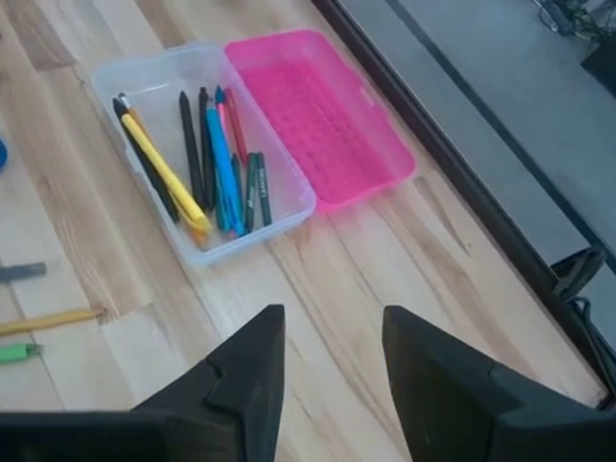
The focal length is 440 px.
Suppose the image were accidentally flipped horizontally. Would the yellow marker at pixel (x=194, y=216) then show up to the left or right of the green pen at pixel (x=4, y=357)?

Left

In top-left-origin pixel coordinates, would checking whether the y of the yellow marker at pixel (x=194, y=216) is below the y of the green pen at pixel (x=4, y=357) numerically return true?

Yes

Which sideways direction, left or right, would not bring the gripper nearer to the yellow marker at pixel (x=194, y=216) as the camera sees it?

Right

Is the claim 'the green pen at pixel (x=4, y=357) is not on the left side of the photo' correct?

No

